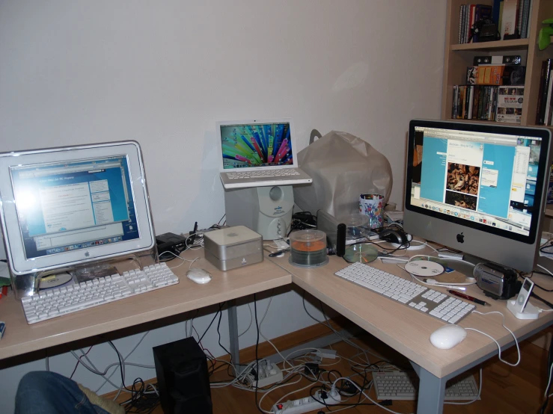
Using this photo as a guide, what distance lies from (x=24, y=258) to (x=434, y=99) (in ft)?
7.24

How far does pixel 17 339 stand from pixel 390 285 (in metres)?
1.04

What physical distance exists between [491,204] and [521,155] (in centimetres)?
18

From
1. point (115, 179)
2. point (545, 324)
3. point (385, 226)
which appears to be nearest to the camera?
point (545, 324)

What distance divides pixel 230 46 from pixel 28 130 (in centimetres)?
86

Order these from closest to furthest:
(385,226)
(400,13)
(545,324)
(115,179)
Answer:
(545,324)
(115,179)
(385,226)
(400,13)

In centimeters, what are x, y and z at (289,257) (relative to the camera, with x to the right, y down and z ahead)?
(5, 19, 162)

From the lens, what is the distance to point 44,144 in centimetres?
165

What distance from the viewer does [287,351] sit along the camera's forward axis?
7.32 ft

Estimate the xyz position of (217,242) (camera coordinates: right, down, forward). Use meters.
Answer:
(-0.20, 0.12, 1.51)

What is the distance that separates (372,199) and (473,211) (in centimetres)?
49

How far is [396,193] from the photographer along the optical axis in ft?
8.35

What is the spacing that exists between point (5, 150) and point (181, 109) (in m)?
0.66

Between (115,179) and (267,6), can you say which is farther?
(267,6)

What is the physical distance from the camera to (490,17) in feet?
7.86

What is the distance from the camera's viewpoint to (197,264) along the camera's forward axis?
1593 mm

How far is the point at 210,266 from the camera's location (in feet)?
5.14

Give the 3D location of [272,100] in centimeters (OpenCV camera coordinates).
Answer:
(-2, -49, 204)

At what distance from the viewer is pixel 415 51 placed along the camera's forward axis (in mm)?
2406

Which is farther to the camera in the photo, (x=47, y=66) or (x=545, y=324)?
(x=47, y=66)

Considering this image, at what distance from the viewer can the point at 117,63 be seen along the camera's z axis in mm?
1699

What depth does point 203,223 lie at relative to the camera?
202 cm

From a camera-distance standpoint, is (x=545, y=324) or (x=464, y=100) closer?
(x=545, y=324)
